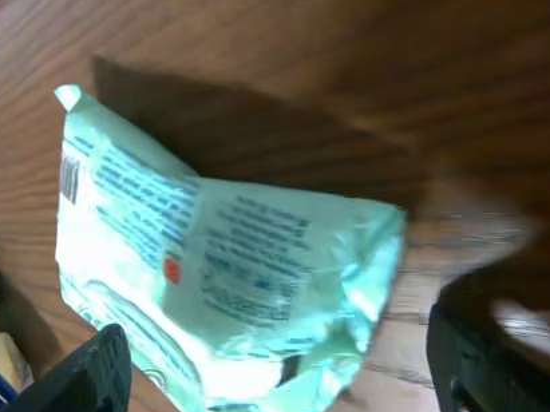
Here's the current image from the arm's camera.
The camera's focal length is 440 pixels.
Prompt: how about the small barcode @ (71, 178), is it farther than 80 mm from the camera
Return JSON.
Response: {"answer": true}

Prompt: What's the depth to the packet @ (229, 269) in millimetres? No need to be exact. Return JSON.
Response: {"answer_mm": 107}

Prompt: Tell me the distance between the camera and the point at (31, 256). (in millimetres) No need to be exact. Return JSON.
Response: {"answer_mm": 234}

Prompt: How far are the packet @ (229, 269) and the point at (229, 367) from each other in millimetres? No need to be exact. Return JSON.
Response: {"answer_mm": 24}

Prompt: Quick one: depth of the point at (275, 94) in millimetres? No need to be exact. Return JSON.
Response: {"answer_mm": 109}

Prompt: The point at (403, 253) — depth in millimetres? No need to be exact. Return JSON.
Response: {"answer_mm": 99}

